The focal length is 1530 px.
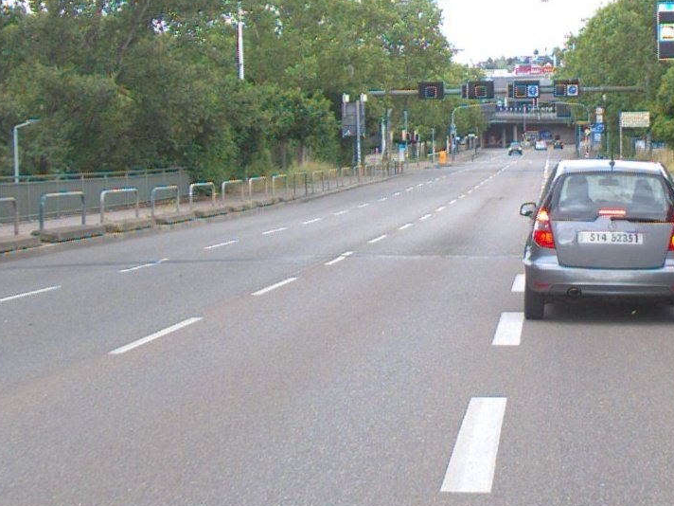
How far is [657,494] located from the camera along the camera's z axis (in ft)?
23.1

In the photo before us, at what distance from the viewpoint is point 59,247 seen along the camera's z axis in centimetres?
3173

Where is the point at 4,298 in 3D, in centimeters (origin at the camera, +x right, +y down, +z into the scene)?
(-405, 52, 1940)

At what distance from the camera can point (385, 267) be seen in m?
23.1

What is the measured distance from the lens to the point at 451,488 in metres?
7.28

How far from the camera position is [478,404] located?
9.84m

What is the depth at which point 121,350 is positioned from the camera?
13.0 meters

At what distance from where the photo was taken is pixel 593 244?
1431 centimetres

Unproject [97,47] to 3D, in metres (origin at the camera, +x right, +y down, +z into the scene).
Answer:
(-8.67, -7.13, 56.73)

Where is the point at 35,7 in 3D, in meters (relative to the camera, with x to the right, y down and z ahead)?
(-10.20, -8.00, 53.17)

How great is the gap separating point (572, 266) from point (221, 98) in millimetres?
48910

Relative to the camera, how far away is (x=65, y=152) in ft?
185

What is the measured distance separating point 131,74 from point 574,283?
169ft

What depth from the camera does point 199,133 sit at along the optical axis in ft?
211

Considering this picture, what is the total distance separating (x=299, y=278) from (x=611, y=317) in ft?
22.7
